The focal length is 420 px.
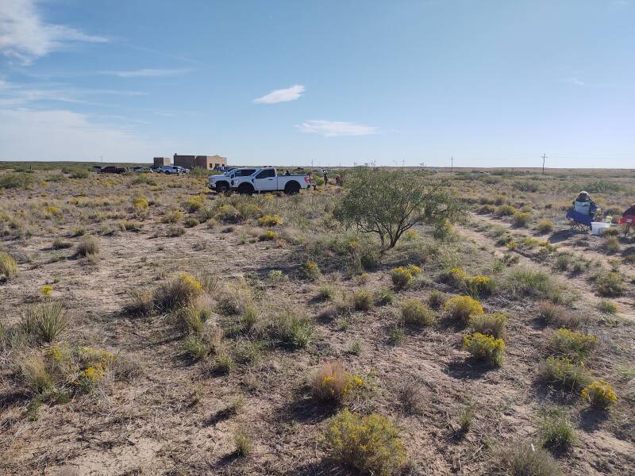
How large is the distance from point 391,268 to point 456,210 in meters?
2.93

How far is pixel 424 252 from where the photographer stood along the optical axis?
445 inches

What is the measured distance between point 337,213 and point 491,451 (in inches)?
359

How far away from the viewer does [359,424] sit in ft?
12.4

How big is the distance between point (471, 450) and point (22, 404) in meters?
4.49

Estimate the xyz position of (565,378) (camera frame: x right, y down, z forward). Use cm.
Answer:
(296, 167, 497)

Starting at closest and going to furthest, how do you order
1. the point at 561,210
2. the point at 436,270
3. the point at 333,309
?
1. the point at 333,309
2. the point at 436,270
3. the point at 561,210

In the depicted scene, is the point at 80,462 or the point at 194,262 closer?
the point at 80,462

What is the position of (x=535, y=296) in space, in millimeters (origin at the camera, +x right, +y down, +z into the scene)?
(4230, 1133, 8086)

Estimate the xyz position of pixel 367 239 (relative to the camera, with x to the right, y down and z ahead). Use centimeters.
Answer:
(152, 6, 1279)

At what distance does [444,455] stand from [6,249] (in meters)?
11.8

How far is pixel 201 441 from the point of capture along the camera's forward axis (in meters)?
3.90

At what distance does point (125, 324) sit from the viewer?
20.9 feet

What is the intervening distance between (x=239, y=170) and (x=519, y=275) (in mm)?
21522

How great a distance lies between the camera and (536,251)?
12.9 meters

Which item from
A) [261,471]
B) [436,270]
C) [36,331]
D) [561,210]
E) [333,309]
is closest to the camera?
[261,471]

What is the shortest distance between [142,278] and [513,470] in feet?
24.8

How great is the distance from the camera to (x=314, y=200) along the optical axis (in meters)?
23.5

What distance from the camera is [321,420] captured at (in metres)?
4.25

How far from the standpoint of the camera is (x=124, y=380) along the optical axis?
4.86 m

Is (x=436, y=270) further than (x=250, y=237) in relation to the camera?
No

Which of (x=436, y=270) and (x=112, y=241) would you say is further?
(x=112, y=241)

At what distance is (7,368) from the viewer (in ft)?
15.9
